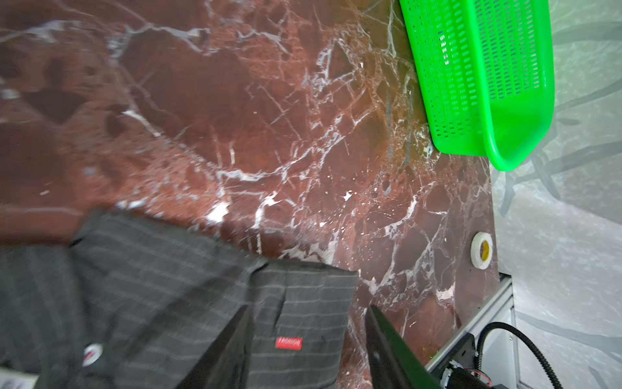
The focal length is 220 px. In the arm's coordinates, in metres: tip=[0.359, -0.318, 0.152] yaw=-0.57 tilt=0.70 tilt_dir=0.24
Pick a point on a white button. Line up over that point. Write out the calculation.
White button: pixel (94, 350)
Spot straight below the gripper: (241, 257)
Gap right in the picture: about -0.100 m
Gap up in the picture: about -0.055 m
Picture right, in the arm's axes = (cos(yaw), sin(yaw)) = (cos(-0.57), sin(-0.57)) = (0.842, -0.540)
Picture up, in the arm's axes = (-sin(yaw), cos(yaw)) = (0.540, 0.842)
Move = gap right * picture right + gap up * picture up = -0.100 * (0.842, -0.540) + (-0.055) * (0.540, 0.842) = (-0.114, 0.008) m
Goal = tip + move = (0.359, -0.318) + (-0.114, 0.008) = (0.245, -0.310) m
Distance to move = sqrt((-0.114)^2 + 0.008^2) = 0.114 m
Already lined up (within 0.02 m)? 0.114 >= 0.02, so no
